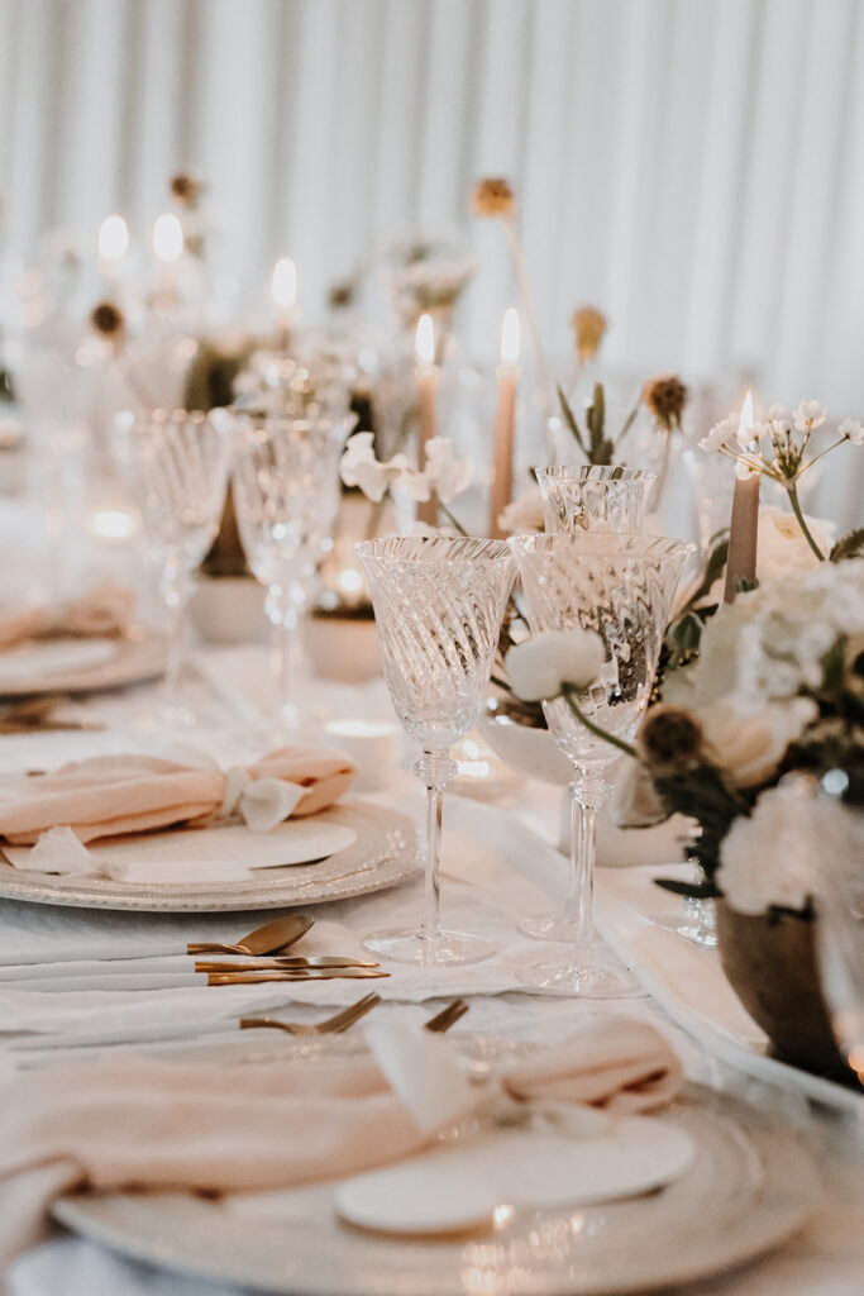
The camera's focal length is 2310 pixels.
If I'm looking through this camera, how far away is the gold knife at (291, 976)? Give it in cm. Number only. 98.4
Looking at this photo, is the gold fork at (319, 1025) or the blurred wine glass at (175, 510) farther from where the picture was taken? blurred wine glass
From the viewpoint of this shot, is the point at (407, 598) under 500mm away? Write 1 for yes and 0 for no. 0
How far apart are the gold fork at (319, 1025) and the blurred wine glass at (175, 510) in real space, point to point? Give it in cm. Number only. 70.1
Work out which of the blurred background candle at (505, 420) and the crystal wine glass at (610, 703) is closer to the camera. crystal wine glass
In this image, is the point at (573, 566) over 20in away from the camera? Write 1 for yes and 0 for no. 1
